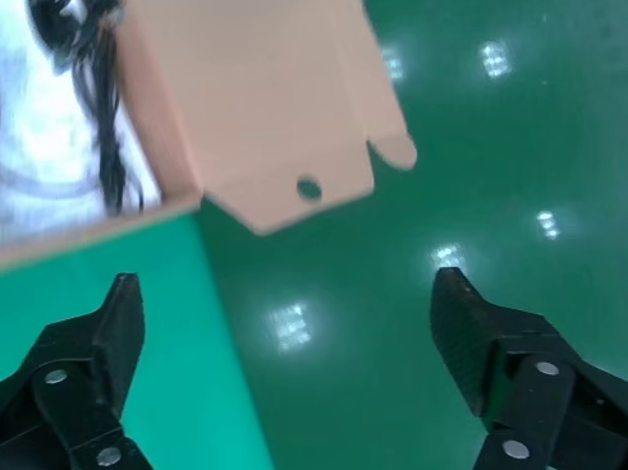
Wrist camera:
- The spot at pixel (427, 408) nearer to the lens than the spot at pixel (509, 468)? Write 1 for yes and 0 for no.
- 0
- What distance is the spot at pixel (379, 414) from the camera at, in cm?
- About 48.3 cm.
- What's the depth to the spot at pixel (82, 166), in cm?
- About 38.9 cm.
- How far off is the spot at pixel (457, 363) from whoever took this picture, in cm?
- About 13.8 cm.
- How far is the spot at pixel (417, 199) from me, looking through this camera, in cm?
- About 52.8 cm.
- At what distance from the camera does the spot at pixel (310, 339) appear, in cm?
- About 46.6 cm.
